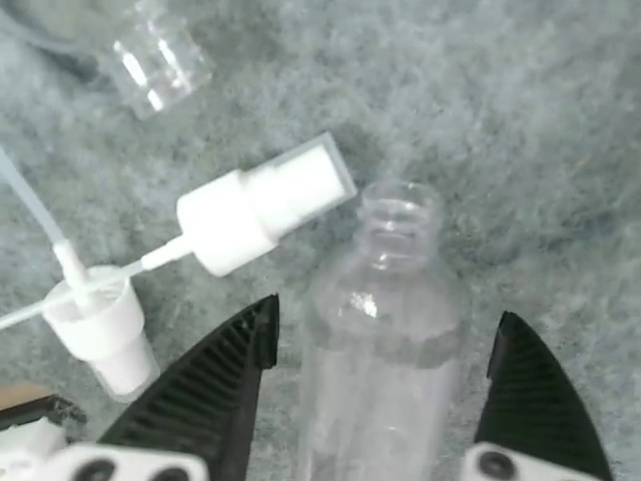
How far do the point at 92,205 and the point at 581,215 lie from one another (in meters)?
0.143

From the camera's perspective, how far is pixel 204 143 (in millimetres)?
126

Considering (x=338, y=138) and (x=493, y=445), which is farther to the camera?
(x=338, y=138)

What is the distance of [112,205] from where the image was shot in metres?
0.135

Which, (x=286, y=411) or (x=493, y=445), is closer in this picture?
(x=493, y=445)

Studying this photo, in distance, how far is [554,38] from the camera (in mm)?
112

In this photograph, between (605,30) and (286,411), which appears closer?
(605,30)

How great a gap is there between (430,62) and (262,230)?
6.1 cm

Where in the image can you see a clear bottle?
(393, 261)

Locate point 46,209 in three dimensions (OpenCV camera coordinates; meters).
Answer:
(-0.085, -0.009, 0.136)

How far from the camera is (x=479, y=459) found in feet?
0.247

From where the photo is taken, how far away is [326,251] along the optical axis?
0.140m

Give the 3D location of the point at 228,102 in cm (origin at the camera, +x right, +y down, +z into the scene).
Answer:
(-2.7, -3.7, 12.2)

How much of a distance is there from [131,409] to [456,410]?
0.381ft

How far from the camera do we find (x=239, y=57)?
0.385 ft

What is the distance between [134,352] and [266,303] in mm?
49

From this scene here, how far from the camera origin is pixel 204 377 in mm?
100

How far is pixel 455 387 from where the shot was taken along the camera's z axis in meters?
0.158
